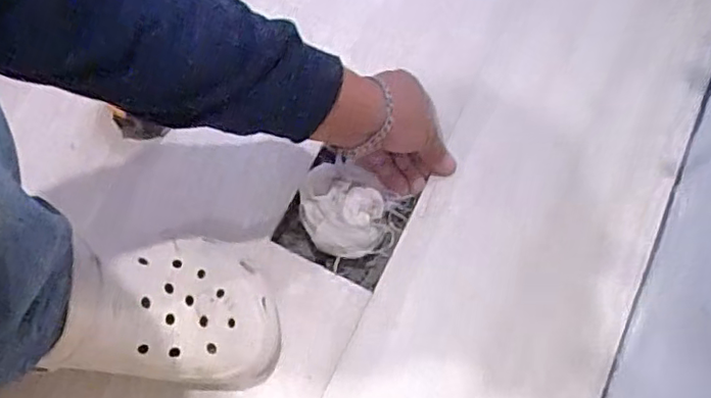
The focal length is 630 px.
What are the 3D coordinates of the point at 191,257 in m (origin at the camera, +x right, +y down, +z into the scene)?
(-0.132, 0.047, 0.503)

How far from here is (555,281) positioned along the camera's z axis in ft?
1.75

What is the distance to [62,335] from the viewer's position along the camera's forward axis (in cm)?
43.4

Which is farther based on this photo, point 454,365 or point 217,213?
point 217,213

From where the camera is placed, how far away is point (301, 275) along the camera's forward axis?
535 millimetres

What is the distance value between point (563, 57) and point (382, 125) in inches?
9.84

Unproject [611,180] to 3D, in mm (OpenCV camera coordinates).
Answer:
(230, -17, 569)

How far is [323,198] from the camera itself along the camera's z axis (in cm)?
52.4

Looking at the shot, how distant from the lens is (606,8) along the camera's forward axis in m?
0.64

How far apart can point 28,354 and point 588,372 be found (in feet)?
1.35

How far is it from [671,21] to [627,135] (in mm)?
136

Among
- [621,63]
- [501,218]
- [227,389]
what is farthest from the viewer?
[621,63]

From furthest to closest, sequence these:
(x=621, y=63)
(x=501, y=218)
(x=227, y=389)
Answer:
(x=621, y=63)
(x=501, y=218)
(x=227, y=389)

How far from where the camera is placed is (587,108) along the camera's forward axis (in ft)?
1.97

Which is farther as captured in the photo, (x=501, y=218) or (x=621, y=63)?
(x=621, y=63)

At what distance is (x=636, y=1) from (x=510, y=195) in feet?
0.83

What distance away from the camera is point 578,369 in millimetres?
504

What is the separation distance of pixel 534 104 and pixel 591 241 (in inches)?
5.55

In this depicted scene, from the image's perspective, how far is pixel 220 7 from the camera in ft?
1.24

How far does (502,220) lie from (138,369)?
32.6cm

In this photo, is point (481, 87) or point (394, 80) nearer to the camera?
point (394, 80)

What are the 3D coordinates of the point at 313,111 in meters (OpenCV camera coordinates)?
(-0.028, -0.058, 0.420)

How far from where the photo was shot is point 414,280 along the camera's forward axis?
1.752 ft
